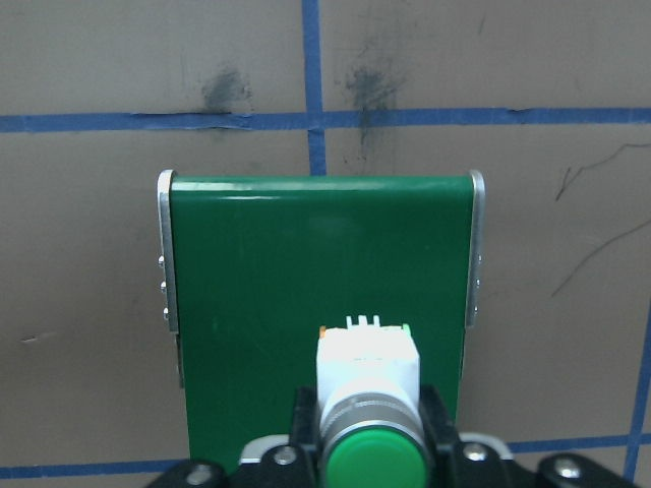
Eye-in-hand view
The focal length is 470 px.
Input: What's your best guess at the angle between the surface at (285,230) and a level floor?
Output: About 0°.
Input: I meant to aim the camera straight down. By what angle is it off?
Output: About 14°.
